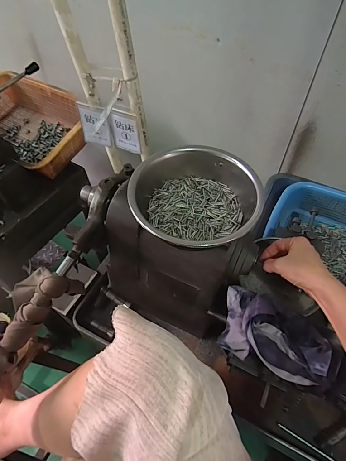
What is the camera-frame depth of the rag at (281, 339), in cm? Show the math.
Opposite edges: (226, 316), (340, 368)
True size across the line of sight ≈ 16.9 cm
Size in the image = √((340 − 226)² + (368 − 316)²) = 125 px
Focal length ≈ 300 px
Distance = focal length × true size / size in the image = 300 × 16.9 / 125 = 40.6 cm
